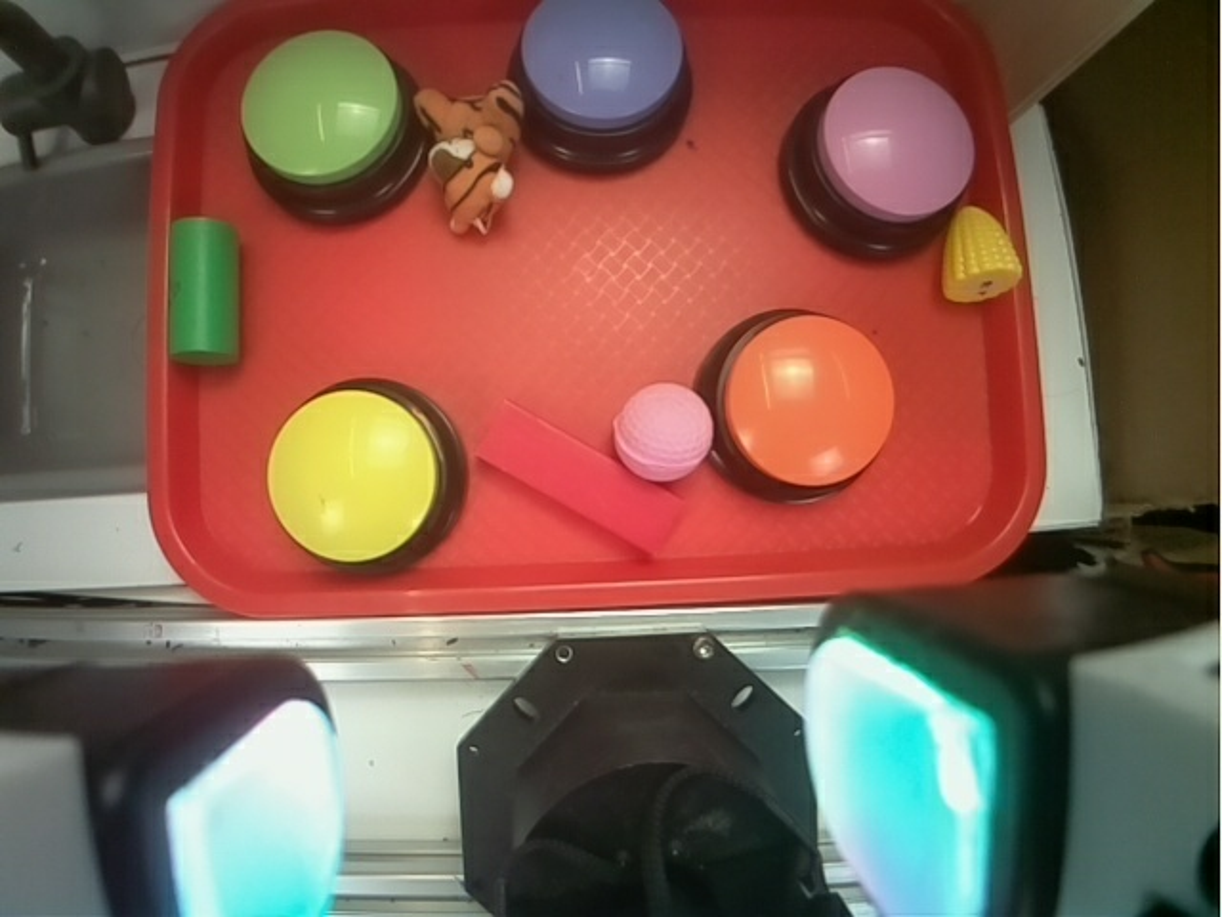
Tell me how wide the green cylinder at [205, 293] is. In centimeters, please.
roughly 2.9 cm

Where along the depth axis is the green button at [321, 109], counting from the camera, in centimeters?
roughly 25.7 cm

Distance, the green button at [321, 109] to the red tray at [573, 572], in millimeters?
roughly 226 mm

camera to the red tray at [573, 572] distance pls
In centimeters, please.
roughly 28.0 cm

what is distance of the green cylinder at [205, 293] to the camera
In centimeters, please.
roughly 26.2 cm

